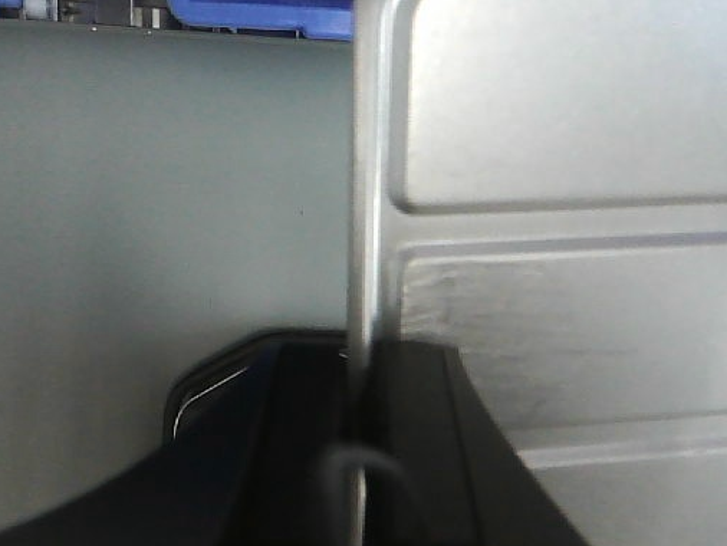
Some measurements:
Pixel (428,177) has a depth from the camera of 4.6 in.
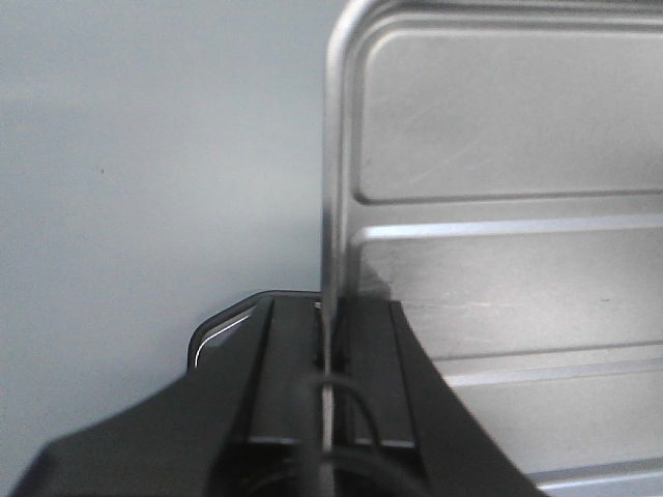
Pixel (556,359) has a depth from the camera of 5.7 in.
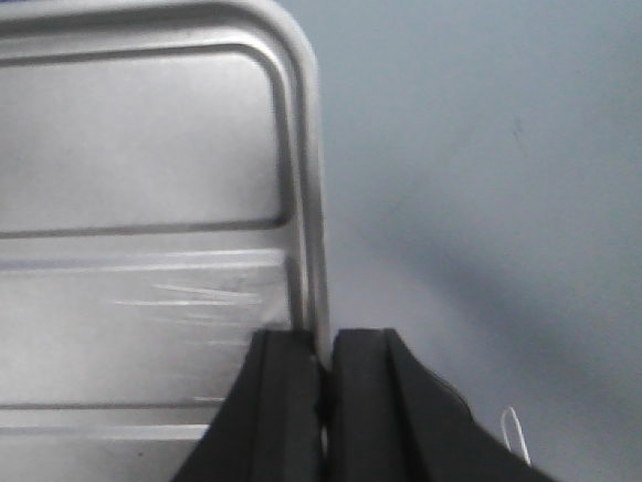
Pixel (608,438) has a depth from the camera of 36.8 in.
